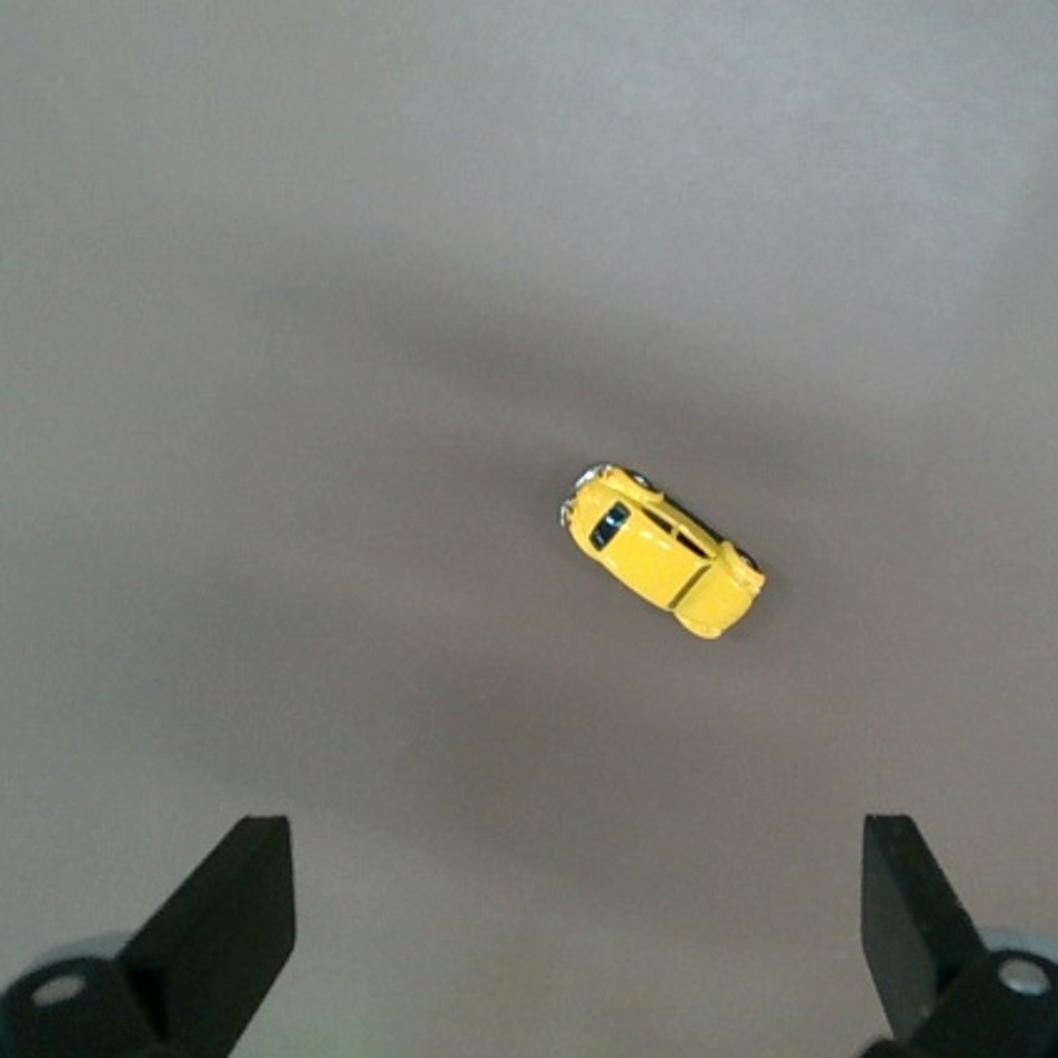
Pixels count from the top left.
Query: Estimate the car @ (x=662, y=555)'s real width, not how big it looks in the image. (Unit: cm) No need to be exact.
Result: 5
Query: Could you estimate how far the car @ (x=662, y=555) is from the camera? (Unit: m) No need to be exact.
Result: 0.47
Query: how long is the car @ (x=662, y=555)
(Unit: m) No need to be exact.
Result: 0.11
